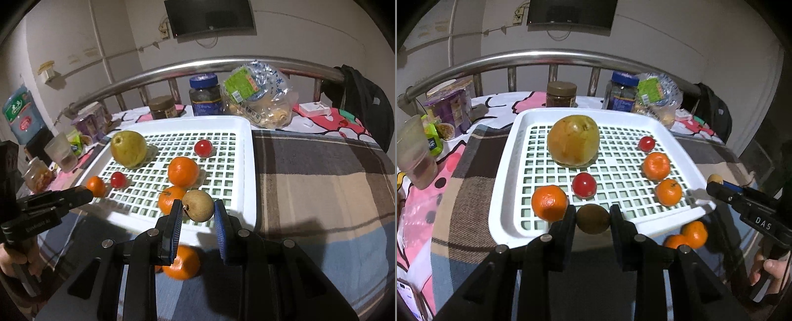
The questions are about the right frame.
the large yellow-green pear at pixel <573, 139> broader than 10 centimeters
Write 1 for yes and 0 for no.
0

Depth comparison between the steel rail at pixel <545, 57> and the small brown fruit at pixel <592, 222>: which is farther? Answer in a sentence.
Comparing the small brown fruit at pixel <592, 222> and the steel rail at pixel <545, 57>, the more distant object is the steel rail.

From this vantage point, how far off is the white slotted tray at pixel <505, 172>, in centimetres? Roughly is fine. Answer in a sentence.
From the lens, the white slotted tray at pixel <505, 172> is about 16 centimeters away.

